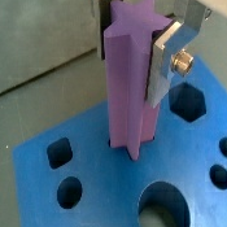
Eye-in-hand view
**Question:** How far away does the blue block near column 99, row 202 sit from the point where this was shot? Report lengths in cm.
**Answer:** 17.7 centimetres

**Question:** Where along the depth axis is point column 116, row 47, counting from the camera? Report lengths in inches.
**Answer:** 5.2 inches

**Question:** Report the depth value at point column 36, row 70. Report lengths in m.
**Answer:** 0.312 metres

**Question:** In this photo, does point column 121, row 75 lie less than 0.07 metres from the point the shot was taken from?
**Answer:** No

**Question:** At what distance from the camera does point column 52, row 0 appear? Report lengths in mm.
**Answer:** 306 millimetres

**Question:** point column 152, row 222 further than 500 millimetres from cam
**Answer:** No

